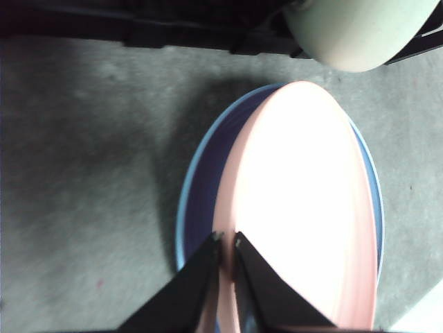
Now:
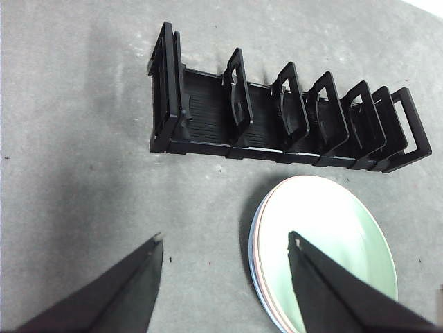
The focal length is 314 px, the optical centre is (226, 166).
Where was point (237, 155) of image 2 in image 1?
[151, 39]
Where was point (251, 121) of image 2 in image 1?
out of view
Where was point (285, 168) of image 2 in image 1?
[247, 64]
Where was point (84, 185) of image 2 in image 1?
out of view
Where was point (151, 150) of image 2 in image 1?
out of view
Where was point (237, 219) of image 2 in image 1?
[158, 178]
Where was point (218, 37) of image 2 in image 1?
out of view
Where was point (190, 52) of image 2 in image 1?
out of view
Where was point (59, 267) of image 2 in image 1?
out of view
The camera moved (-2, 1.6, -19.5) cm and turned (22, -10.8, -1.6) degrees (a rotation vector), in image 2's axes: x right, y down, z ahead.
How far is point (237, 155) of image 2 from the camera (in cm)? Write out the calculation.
Match in image 1: (151, 39)
Lens distortion: small
Without the rotation = (151, 39) rotated by (-22, 10.8, 1.6) degrees = (217, 167)
Shift in x = 217 - 237 = -20 px
Pixels from centre = 217 - 226 = -9 px
Depth = (focal length * move right - pixels from centre * move ahead) / shift = (314 * (-2) - (-9) * (-19.5)) / (-20) = (-628 - 175.5) / (-20) = -803.5 / (-20) = 40.2 cm
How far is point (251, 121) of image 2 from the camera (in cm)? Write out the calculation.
Match in image 1: out of view, so can't triangulate
Depth by eye ~ 33.9 cm
